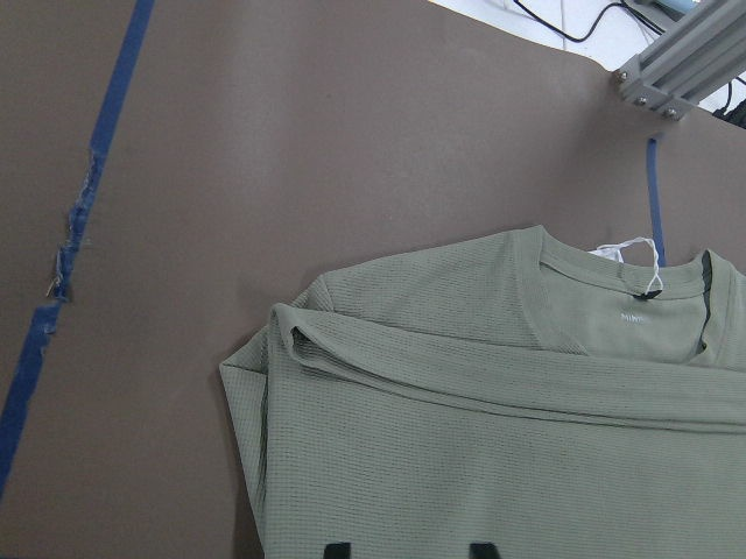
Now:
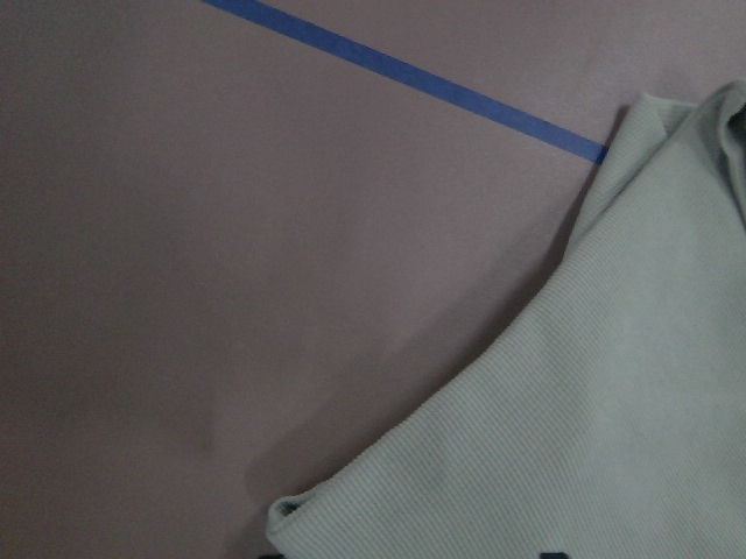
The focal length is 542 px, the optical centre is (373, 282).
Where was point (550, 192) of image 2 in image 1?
out of view
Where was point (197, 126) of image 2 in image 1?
out of view
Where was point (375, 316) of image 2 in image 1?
out of view
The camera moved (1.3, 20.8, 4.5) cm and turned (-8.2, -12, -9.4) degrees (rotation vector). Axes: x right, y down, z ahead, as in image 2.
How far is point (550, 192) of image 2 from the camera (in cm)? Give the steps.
In image 1: out of view, so can't triangulate
Depth by eye ≈ 24.4 cm
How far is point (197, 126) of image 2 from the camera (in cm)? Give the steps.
In image 1: out of view, so can't triangulate
Depth by eye ≈ 22.0 cm
